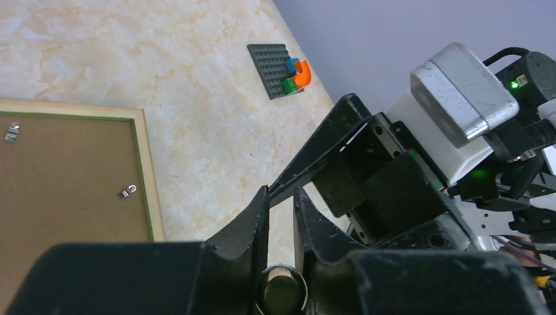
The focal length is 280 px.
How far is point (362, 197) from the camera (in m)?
0.200
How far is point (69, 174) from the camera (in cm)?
31.5
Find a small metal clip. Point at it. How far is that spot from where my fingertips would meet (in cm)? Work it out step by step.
Where the fingertips would meet: pixel (282, 194), depth: about 14.9 cm
Small metal clip: pixel (12, 132), depth: about 28.9 cm
Forward = object depth - fingertip depth = 28.9 - 14.9 = 14.0 cm
Right of the fingertips: about -27.9 cm
Down from the fingertips: about -4.5 cm
Distance = sqrt(forward^2 + right^2 + down^2) = sqrt(14.0^2 + (-27.9)^2 + (-4.5)^2) = 31.5 cm
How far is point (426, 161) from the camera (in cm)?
17.3
